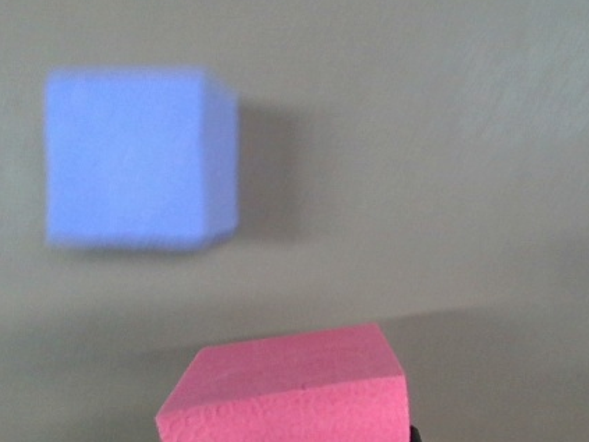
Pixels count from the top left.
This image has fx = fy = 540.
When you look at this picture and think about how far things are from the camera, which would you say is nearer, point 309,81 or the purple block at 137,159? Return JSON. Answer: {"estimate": "purple block at 137,159"}
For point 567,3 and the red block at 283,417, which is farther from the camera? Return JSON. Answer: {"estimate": "point 567,3"}
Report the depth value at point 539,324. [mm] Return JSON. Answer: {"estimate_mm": 245}
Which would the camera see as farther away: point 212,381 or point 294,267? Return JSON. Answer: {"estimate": "point 294,267"}
